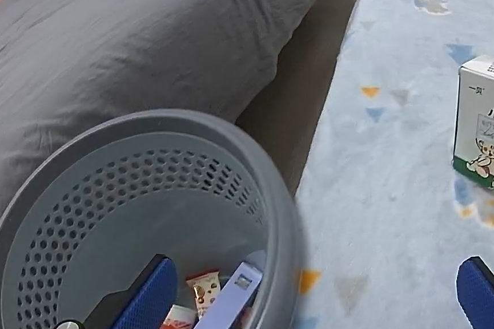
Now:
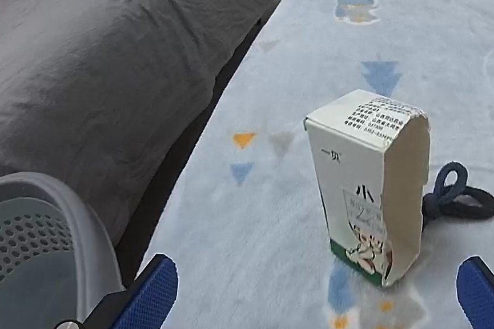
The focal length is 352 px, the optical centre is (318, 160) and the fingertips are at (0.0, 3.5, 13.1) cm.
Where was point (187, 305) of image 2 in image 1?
[353, 203]
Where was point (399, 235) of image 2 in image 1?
out of view
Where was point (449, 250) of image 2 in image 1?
out of view
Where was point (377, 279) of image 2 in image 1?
[489, 181]
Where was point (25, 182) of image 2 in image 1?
[163, 116]
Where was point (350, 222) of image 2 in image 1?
[477, 137]
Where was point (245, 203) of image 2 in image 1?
[384, 134]
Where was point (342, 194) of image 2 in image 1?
[477, 117]
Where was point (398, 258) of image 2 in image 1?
out of view
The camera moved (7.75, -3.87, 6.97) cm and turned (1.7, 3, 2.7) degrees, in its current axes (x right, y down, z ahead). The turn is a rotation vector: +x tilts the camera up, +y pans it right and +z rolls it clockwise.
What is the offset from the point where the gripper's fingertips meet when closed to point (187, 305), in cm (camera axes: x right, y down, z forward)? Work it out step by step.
In image 1: (353, 203)
Lens distortion: too large to triangulate
Depth ≈ 15.6 cm
Right of the camera ≈ -6.6 cm
Down from the camera ≈ 7.2 cm
Offset = (right, down, depth) - fingertips = (-6.6, 7.2, 15.6) - (0.0, 3.5, 13.1) = (-6.6, 3.7, 2.5) cm
If I closed now, would that point be between the fingertips? no
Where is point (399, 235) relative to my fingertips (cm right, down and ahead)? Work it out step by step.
In image 1: out of view, so can't triangulate
Depth ≈ 13.9 cm
Right of the camera ≈ 3.3 cm
Down from the camera ≈ 3.1 cm
Offset = (right, down, depth) - fingertips = (3.3, 3.1, 13.9) - (0.0, 3.5, 13.1) = (3.3, -0.4, 0.8) cm
If I closed now, would that point be between the fingertips? maybe
